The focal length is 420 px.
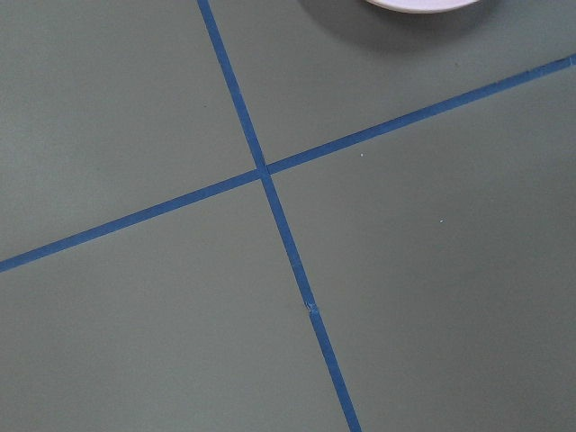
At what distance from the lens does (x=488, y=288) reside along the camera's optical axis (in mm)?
384

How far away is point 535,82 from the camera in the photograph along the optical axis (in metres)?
0.391

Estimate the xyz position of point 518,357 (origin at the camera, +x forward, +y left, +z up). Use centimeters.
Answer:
(38.0, -21.0, -12.7)

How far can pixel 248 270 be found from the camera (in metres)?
0.394

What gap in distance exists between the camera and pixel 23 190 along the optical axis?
40.6cm

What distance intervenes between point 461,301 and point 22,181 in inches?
17.05

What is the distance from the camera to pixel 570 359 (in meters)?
0.378

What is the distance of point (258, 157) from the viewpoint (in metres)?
0.398

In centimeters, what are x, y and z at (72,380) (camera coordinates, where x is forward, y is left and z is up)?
(39.6, 20.5, -15.3)

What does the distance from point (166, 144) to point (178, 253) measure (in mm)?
105

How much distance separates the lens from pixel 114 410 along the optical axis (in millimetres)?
393

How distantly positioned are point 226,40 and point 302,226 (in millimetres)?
195

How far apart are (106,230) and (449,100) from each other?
348 millimetres

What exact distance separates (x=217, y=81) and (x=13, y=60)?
206mm

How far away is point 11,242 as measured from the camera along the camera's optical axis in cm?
40.5

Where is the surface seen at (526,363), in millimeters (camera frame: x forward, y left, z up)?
(380, -217, -132)

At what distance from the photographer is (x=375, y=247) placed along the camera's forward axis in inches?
15.36

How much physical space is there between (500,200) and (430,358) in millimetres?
160
